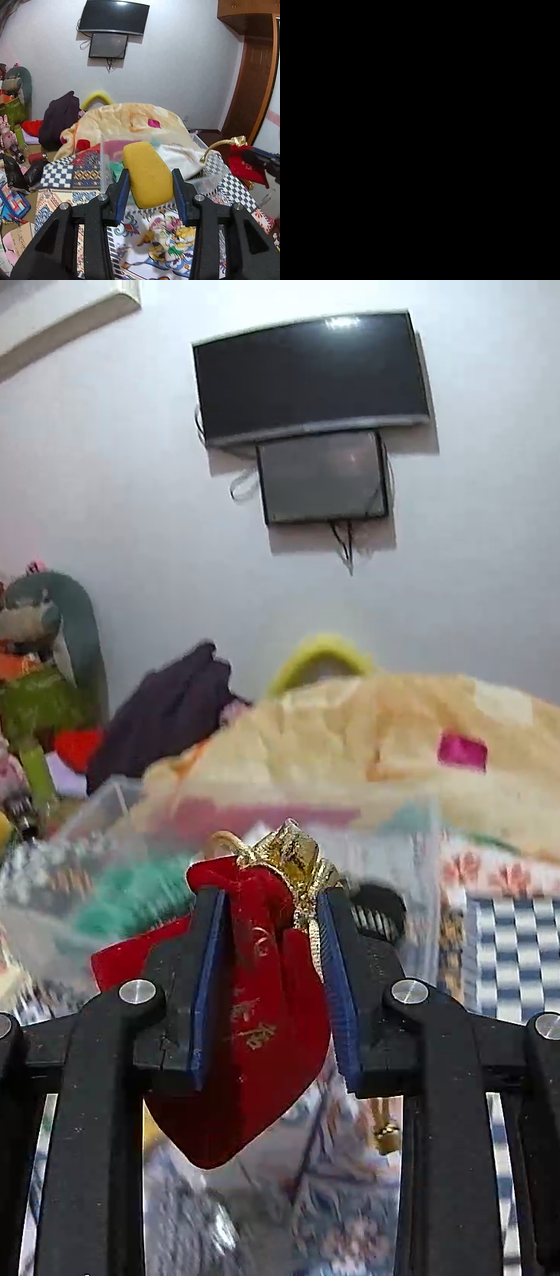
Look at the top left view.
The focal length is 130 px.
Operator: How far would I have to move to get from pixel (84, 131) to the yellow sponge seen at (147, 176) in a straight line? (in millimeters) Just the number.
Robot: 645
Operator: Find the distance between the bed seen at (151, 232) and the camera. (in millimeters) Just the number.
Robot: 177
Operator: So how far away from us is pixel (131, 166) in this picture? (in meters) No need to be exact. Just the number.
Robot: 0.11
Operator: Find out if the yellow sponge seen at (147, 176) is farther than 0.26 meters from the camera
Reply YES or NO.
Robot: NO.
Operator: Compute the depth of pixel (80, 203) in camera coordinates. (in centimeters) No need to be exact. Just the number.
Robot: 22
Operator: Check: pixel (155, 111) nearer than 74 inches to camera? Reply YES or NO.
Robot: YES.
